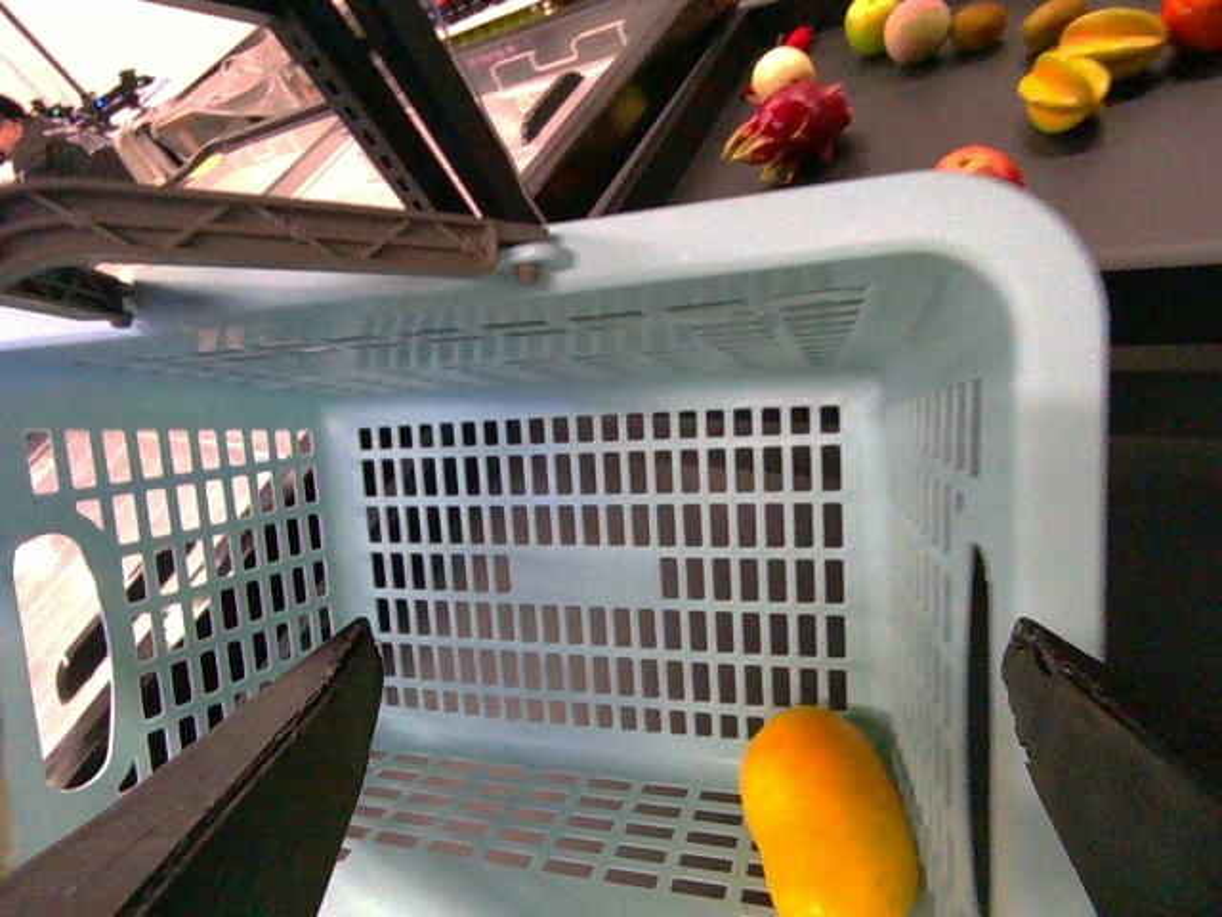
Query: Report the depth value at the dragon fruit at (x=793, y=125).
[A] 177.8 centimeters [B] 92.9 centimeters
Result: [B]
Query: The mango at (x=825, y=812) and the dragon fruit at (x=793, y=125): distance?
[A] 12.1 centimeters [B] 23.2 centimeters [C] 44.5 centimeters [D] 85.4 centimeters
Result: [D]
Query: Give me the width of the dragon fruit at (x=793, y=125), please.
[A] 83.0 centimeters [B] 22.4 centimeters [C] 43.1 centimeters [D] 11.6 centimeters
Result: [D]
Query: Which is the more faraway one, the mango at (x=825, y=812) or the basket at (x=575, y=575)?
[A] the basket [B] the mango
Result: [A]
